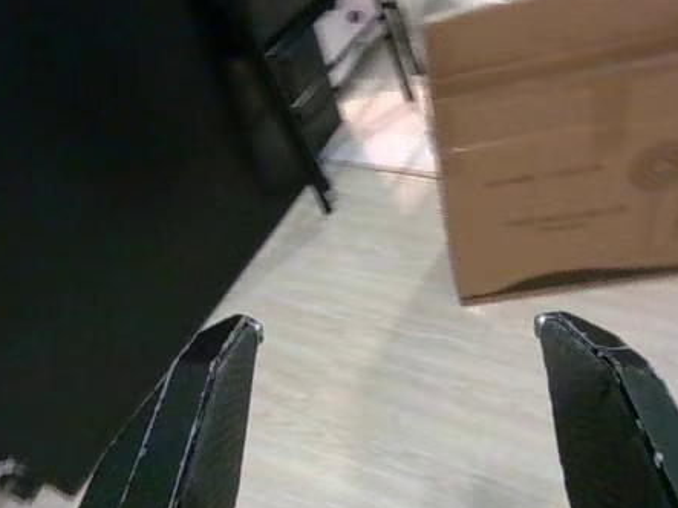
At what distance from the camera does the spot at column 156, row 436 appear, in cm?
The camera is 7.6cm from the spot at column 156, row 436.

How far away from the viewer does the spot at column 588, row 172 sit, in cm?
82.0cm or so.

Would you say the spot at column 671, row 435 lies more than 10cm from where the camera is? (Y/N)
N

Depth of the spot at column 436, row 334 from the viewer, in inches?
Approximately 40.9in.

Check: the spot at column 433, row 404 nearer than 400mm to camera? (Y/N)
N

